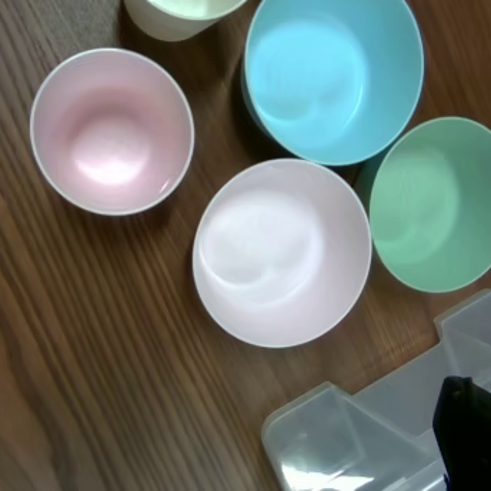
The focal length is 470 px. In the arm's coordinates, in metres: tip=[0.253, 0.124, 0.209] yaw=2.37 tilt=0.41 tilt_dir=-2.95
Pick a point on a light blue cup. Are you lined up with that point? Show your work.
Light blue cup: at (334, 57)
Where the gripper would land: (135, 245)
Offset right in the picture ≈ 0.139 m
Offset up in the picture ≈ 0.130 m
Picture right, in the arm's axes = (cos(yaw), sin(yaw)) = (cos(2.37), sin(2.37)) = (-0.717, 0.697)
Picture up, in the arm's axes = (-sin(yaw), cos(yaw)) = (-0.697, -0.717)
Move = offset right * picture right + offset up * picture up = 0.139 * (-0.717, 0.697) + 0.130 * (-0.697, -0.717) = (-0.190, 0.004) m
New position = tip + move = (0.253, 0.124) + (-0.190, 0.004) = (0.063, 0.128) m
Distance to move = sqrt((-0.190)^2 + 0.004^2) = 0.190 m
Lined up (within 0.02 m)? 0.190 >= 0.02, so no
